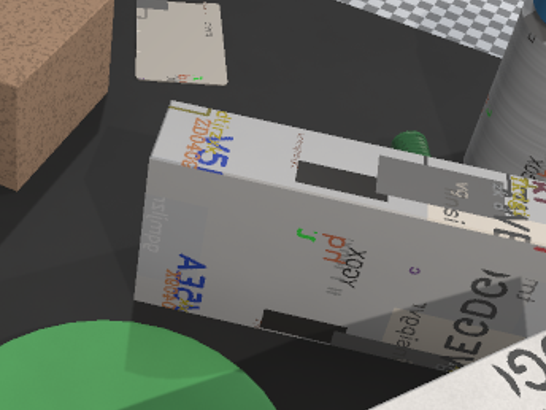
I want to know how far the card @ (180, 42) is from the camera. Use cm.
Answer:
59.8
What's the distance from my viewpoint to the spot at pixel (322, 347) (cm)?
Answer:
45.1
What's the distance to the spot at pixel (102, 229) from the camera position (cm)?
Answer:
47.9
